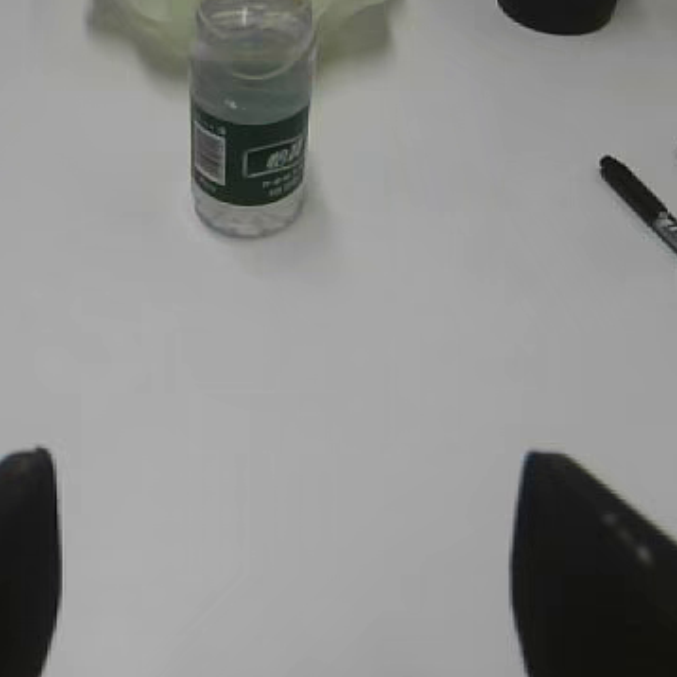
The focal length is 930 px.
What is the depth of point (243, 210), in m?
0.463
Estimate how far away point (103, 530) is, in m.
0.369
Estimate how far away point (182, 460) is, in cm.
39.1
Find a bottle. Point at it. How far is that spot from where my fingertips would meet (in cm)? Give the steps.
Where the fingertips would meet: pixel (284, 544), depth ≈ 12.0 cm
Bottle: pixel (252, 48), depth ≈ 39.8 cm
Ahead = object depth − fingertip depth = 39.8 − 12.0 = 27.8 cm
Right of the fingertips ≈ -0.7 cm
Down from the fingertips ≈ -13.0 cm
Straight-line distance = √(ahead² + right² + down²) = √(27.8² + (-0.7)² + (-13.0)²) = 30.7 cm
